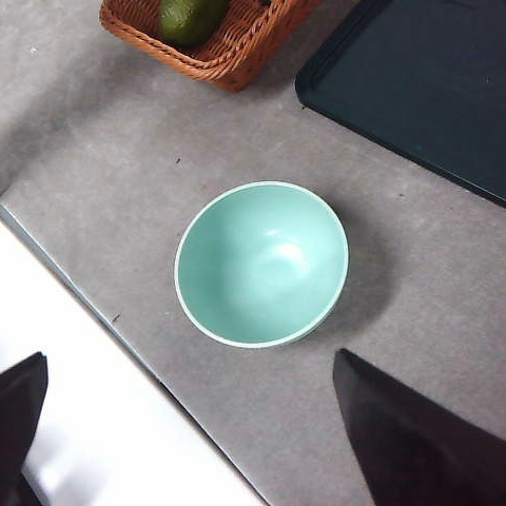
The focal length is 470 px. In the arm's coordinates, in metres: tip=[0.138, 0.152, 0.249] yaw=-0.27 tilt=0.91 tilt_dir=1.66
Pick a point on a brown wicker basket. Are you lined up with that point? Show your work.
Brown wicker basket: pixel (230, 58)
Where the gripper would land, going straight down: (336, 442)
Offset right in the picture ≈ -0.037 m
Offset up in the picture ≈ 0.287 m
Picture right, in the arm's axes = (cos(yaw), sin(yaw)) = (cos(-0.27), sin(-0.27)) = (0.964, -0.267)
Picture up, in the arm's axes = (-sin(yaw), cos(yaw)) = (0.267, 0.964)
Move = offset right * picture right + offset up * picture up = -0.037 * (0.964, -0.267) + 0.287 * (0.267, 0.964) = (0.041, 0.287) m
Target = tip + move = (0.138, 0.152) + (0.041, 0.287) = (0.179, 0.439) m
Length of the move = sqrt(0.041^2 + 0.287^2) = 0.290 m
Lined up (within 0.02 m)? 0.290 >= 0.02, so no
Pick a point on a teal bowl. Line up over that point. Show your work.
Teal bowl: pixel (263, 255)
Where the gripper would land, going straight down: (336, 442)
Offset right in the picture ≈ -0.036 m
Offset up in the picture ≈ 0.135 m
Picture right, in the arm's axes = (cos(yaw), sin(yaw)) = (cos(-0.27), sin(-0.27)) = (0.964, -0.267)
Picture up, in the arm's axes = (-sin(yaw), cos(yaw)) = (0.267, 0.964)
Move = offset right * picture right + offset up * picture up = -0.036 * (0.964, -0.267) + 0.135 * (0.267, 0.964) = (0.001, 0.140) m
Target = tip + move = (0.138, 0.152) + (0.001, 0.140) = (0.139, 0.292) m
Length of the move = sqrt(0.001^2 + 0.140^2) = 0.140 m
Lined up before the move (within 0.02 m)? 0.140 >= 0.02, so no
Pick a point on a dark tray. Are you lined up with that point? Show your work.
Dark tray: pixel (417, 74)
Where the gripper would land, going straight down: (336, 442)
Offset right in the picture ≈ 0.099 m
Offset up in the picture ≈ 0.270 m
Picture right, in the arm's axes = (cos(yaw), sin(yaw)) = (cos(-0.27), sin(-0.27)) = (0.964, -0.267)
Picture up, in the arm's axes = (-sin(yaw), cos(yaw)) = (0.267, 0.964)
Move = offset right * picture right + offset up * picture up = 0.099 * (0.964, -0.267) + 0.270 * (0.267, 0.964) = (0.168, 0.234) m
Target = tip + move = (0.138, 0.152) + (0.168, 0.234) = (0.306, 0.386) m
Length of the move = sqrt(0.168^2 + 0.234^2) = 0.288 m
Lined up (within 0.02 m)? 0.288 >= 0.02, so no
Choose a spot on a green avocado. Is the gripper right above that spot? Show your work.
Green avocado: pixel (188, 21)
Where the gripper would land, going straight down: (336, 442)
Offset right in the picture ≈ -0.080 m
Offset up in the picture ≈ 0.364 m
Picture right, in the arm's axes = (cos(yaw), sin(yaw)) = (cos(-0.27), sin(-0.27)) = (0.964, -0.267)
Picture up, in the arm's axes = (-sin(yaw), cos(yaw)) = (0.267, 0.964)
Move = offset right * picture right + offset up * picture up = -0.080 * (0.964, -0.267) + 0.364 * (0.267, 0.964) = (0.020, 0.372) m
Target = tip + move = (0.138, 0.152) + (0.020, 0.372) = (0.158, 0.524) m
Length of the move = sqrt(0.020^2 + 0.372^2) = 0.373 m
Lined up (within 0.02 m)? 0.373 >= 0.02, so no
